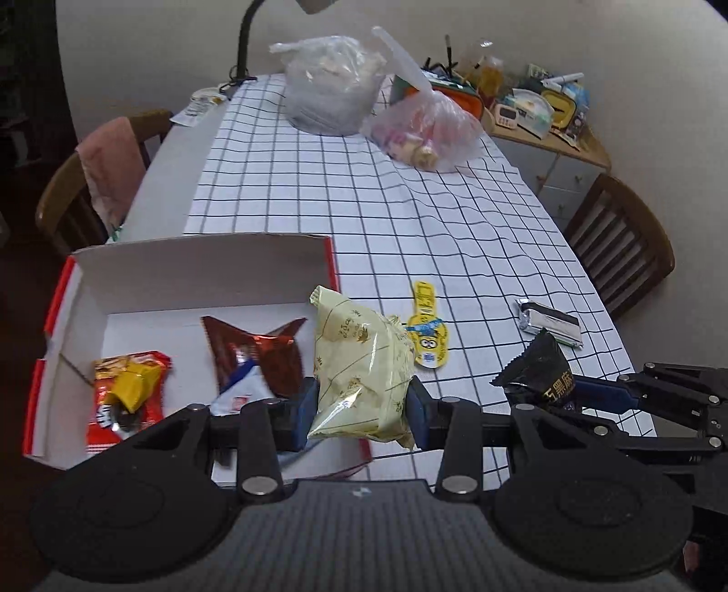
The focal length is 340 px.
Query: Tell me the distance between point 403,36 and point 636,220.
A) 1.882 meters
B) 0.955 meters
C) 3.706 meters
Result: B) 0.955 meters
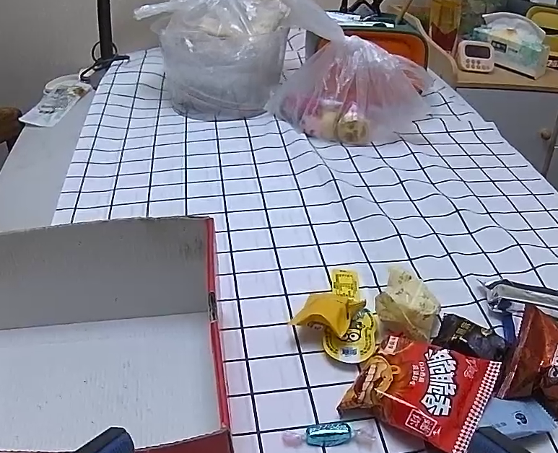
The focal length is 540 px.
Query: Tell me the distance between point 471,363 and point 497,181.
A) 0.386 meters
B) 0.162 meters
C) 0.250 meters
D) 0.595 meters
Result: A) 0.386 meters
